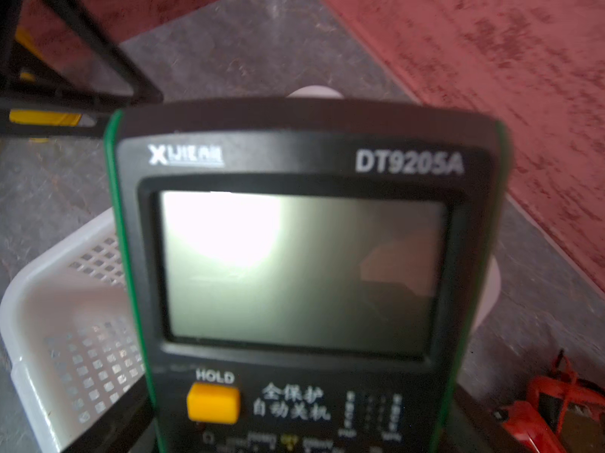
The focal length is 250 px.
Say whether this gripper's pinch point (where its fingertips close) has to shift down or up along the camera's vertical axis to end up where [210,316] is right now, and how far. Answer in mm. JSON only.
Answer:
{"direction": "up", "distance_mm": 30}

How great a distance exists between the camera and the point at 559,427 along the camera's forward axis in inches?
10.12

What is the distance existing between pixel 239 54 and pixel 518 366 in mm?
564

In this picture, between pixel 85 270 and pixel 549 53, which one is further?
pixel 549 53

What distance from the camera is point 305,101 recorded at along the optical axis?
49 mm

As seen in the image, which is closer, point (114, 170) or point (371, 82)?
point (114, 170)

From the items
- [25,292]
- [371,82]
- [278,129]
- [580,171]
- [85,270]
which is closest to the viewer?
[278,129]

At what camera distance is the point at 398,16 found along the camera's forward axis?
1.297 feet

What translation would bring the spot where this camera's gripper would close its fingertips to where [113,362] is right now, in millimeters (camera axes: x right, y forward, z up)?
(-173, 135, -69)

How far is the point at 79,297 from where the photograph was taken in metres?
0.231

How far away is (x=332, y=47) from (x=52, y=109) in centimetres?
44.0

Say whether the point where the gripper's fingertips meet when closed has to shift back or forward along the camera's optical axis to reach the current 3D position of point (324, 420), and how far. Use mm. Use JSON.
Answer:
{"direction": "back", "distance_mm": 39}

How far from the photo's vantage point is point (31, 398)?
0.567ft

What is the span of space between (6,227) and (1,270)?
0.169 ft

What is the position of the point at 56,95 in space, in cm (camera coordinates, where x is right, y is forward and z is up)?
(-10.7, 10.4, 5.3)

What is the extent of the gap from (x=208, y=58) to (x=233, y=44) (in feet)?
0.165

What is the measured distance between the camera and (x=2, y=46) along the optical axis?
9.2cm

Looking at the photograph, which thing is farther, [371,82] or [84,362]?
[371,82]

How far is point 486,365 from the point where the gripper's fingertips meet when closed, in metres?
0.323

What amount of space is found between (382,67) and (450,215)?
47.0 centimetres

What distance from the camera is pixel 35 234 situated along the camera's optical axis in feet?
0.994

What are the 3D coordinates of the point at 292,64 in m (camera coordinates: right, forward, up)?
(-0.018, 0.418, 0.251)

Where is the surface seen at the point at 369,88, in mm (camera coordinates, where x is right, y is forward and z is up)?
(109, 416, 210)

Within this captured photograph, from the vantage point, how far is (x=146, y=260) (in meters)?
0.055

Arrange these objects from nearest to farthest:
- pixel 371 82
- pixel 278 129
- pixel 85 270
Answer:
pixel 278 129
pixel 85 270
pixel 371 82

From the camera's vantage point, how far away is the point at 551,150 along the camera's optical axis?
1.091 ft

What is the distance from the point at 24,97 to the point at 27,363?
0.186m
